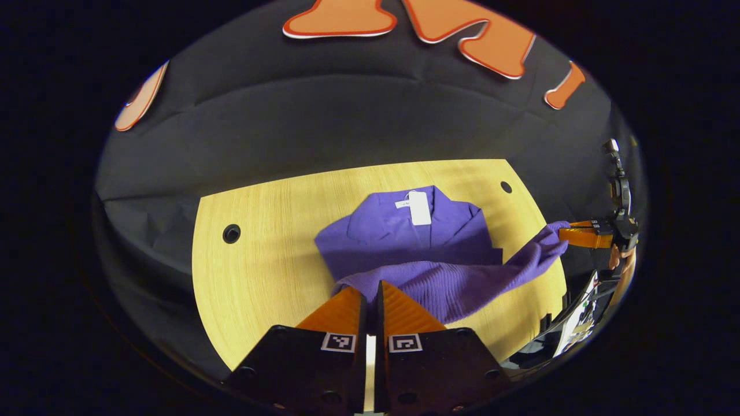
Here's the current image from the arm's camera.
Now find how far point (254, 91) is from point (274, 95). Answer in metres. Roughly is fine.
0.03 m.

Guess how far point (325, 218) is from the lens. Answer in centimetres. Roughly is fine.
41 cm.

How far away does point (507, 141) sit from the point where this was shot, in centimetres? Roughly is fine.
42 cm.

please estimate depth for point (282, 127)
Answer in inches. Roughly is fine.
10 in.

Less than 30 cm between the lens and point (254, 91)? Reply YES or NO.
YES.

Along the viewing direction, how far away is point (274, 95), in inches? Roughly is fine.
7 in.

